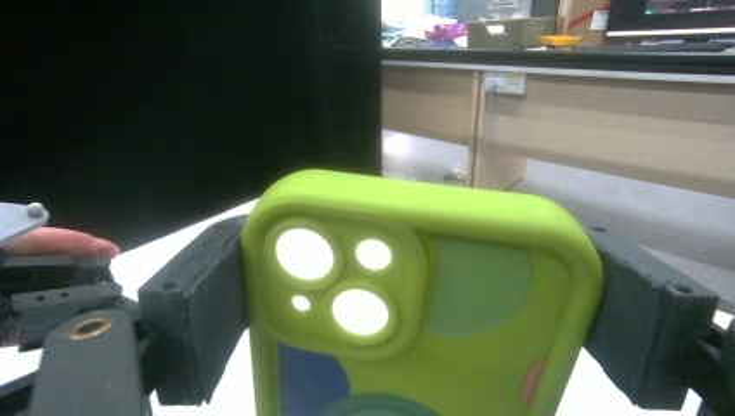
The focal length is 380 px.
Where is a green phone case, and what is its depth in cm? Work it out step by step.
Pixel: (425, 285)
Edge pixels: (247, 292), (600, 292)
Size in pixels = 600 − 247 = 353 px
True size ≈ 7.7 cm
Distance = focal length × true size / size in pixels = 380 × 7.7 / 353 = 8.3 cm
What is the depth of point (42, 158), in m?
0.788
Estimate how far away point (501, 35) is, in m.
1.559
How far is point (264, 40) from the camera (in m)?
1.233
